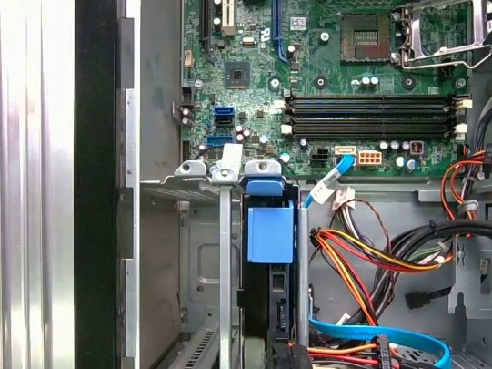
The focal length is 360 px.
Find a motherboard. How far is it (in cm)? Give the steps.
Pixel: (300, 81)
Edge pixels: (182, 88), (467, 88)
Span in pixels = 467 - 182 = 285 px
True span ~ 24.4 cm
Distance = focal length * true span / span in pixels = 360 * 24.4 / 285 = 30.8 cm
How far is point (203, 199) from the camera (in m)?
0.304
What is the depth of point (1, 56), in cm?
33.5
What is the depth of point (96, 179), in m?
0.157
